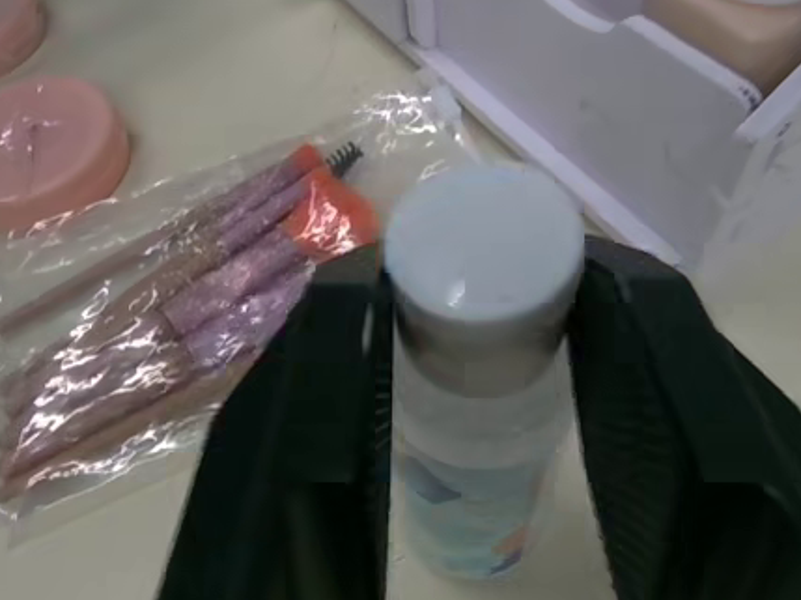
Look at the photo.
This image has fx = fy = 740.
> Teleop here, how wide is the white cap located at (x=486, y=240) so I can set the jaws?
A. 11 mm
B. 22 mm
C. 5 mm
B
